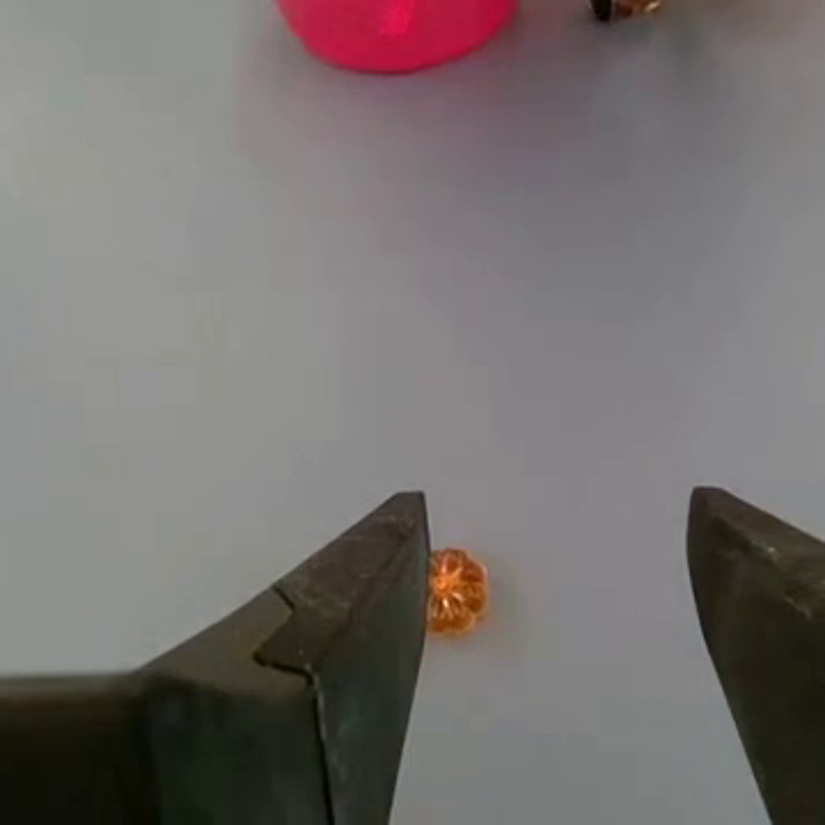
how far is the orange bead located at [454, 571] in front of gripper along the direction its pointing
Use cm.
7.7 cm
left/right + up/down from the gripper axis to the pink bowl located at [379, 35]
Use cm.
left by 4.8 cm; up by 9.0 cm
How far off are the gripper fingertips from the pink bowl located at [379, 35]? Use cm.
23.6 cm
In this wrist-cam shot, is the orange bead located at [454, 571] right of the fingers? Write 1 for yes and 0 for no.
0
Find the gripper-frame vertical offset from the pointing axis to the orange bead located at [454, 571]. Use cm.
down by 5.5 cm
